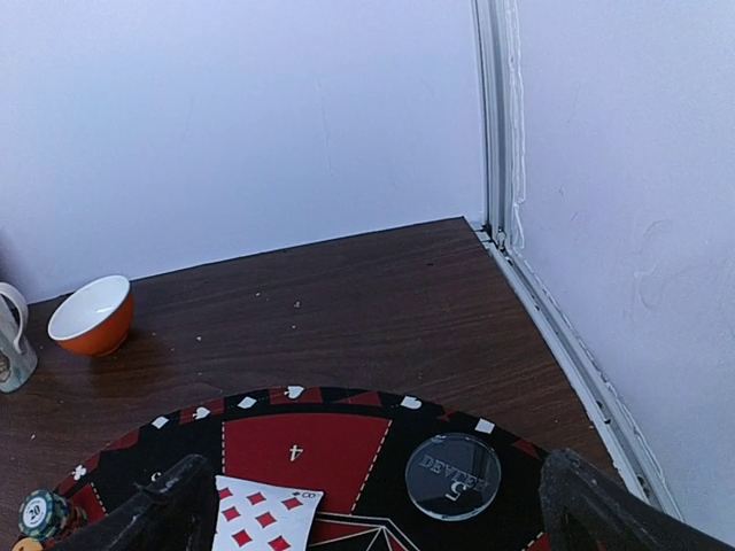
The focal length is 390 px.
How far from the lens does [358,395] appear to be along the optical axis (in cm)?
29.2

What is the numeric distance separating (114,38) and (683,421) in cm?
68.6

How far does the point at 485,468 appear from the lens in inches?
8.53

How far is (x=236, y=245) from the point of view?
0.512 m

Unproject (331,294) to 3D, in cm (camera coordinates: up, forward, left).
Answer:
(-2.3, 41.1, 4.4)

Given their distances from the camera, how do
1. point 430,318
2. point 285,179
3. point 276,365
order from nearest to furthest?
1. point 276,365
2. point 430,318
3. point 285,179

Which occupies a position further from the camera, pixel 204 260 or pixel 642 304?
pixel 204 260

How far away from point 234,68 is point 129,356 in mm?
351

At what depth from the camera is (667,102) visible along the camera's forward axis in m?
0.179

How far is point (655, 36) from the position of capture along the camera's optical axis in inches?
6.62

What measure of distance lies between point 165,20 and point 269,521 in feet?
1.681

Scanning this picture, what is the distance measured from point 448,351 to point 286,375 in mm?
139

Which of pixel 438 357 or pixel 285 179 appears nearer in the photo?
pixel 438 357

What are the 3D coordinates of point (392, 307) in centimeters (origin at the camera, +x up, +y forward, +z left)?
(-3.3, 38.0, -1.9)

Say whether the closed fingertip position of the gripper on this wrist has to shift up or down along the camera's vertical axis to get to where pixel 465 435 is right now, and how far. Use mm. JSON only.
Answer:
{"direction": "down", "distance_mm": 53}

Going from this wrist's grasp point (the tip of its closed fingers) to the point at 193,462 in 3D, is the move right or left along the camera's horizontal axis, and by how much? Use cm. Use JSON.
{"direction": "left", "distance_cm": 4.7}

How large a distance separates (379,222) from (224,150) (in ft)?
0.731

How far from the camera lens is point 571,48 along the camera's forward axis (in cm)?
26.8

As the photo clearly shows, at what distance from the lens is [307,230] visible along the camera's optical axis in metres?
0.513

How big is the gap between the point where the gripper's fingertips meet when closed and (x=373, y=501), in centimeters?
15.2

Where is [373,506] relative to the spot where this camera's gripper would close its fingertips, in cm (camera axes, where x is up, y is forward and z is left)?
(-9.0, 12.1, 0.1)

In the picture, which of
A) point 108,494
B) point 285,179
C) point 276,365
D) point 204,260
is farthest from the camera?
point 204,260

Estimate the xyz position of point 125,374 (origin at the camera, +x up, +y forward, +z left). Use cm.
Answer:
(-10.6, 34.2, 25.8)

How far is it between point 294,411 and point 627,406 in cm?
28.1

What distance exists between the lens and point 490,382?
0.931 feet

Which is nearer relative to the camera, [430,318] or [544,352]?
[544,352]

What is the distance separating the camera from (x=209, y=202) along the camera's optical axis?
479 millimetres
